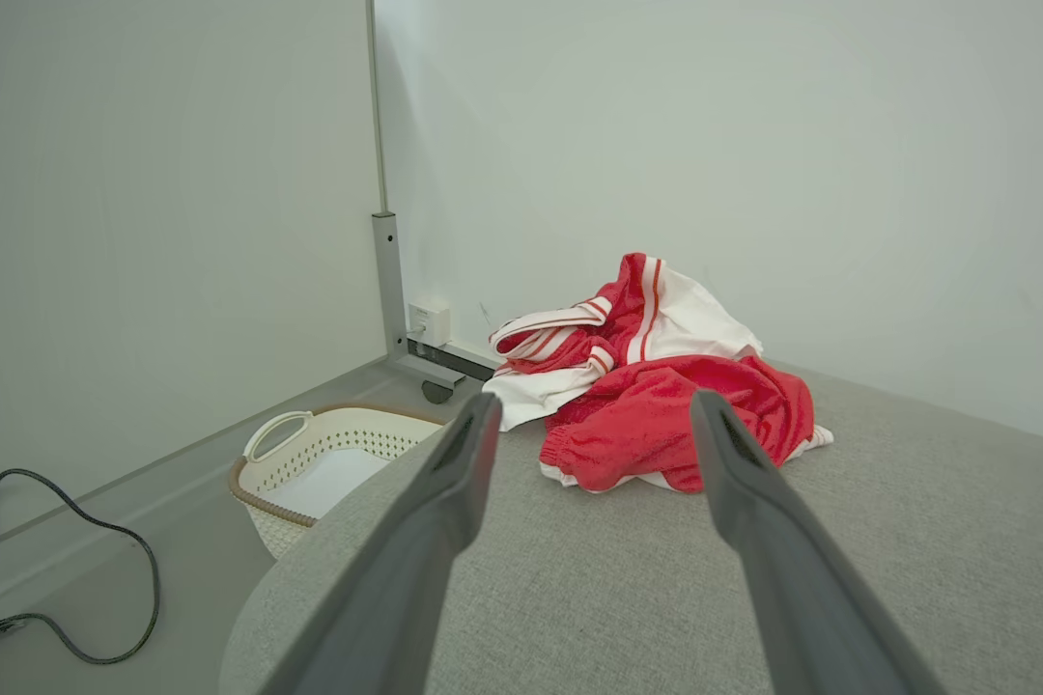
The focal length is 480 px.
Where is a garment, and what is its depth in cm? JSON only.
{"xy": [650, 317], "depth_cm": 39.9}
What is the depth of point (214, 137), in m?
0.601
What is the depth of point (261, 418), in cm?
77.1
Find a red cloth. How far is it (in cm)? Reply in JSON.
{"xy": [620, 430], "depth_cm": 26.7}
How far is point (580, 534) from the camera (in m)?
0.263
